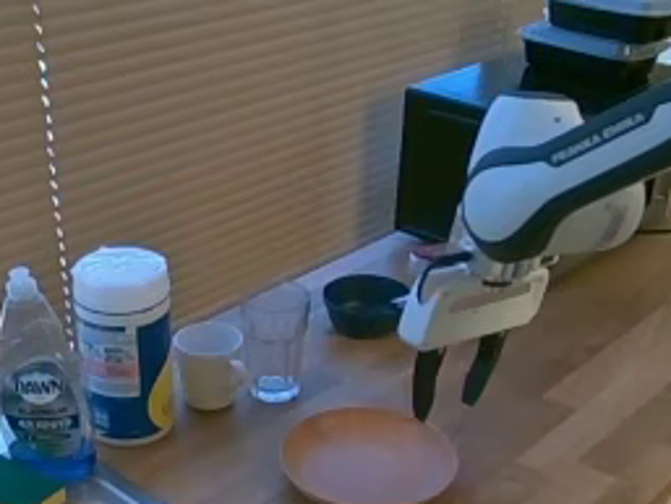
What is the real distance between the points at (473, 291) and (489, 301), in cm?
3.9
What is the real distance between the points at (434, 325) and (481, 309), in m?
0.074
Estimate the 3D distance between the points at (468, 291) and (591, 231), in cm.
15.3
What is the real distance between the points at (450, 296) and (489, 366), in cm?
15.8
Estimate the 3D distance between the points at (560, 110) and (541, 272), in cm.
19.5
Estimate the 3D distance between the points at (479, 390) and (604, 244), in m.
0.259
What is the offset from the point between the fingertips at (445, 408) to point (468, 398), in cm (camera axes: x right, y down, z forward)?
3.1, -1.1, 2.1
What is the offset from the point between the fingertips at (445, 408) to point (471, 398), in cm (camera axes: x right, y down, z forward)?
3.3, -1.1, 1.8
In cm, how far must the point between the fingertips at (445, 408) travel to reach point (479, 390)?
4.5
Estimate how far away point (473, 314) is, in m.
1.071
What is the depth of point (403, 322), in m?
1.045
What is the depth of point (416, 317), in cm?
103.2
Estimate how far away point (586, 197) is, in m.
0.837
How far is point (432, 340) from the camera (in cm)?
104.4
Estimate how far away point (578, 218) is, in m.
0.902
